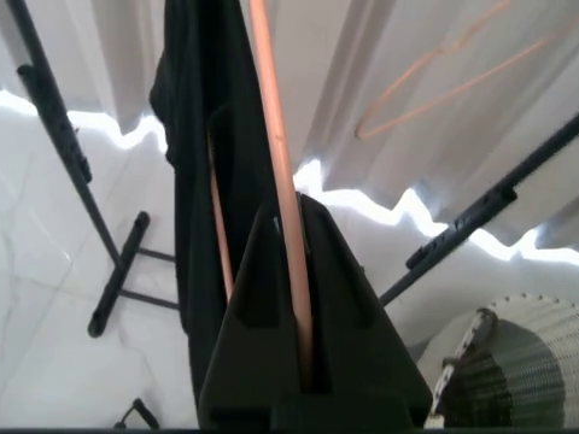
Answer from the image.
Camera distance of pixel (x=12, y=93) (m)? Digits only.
1.210
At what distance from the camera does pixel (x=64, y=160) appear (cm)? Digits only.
66.9
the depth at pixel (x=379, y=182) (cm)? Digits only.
124.1
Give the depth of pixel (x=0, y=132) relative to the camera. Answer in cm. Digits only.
118.7
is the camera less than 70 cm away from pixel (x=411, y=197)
No
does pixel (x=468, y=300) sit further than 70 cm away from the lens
Yes
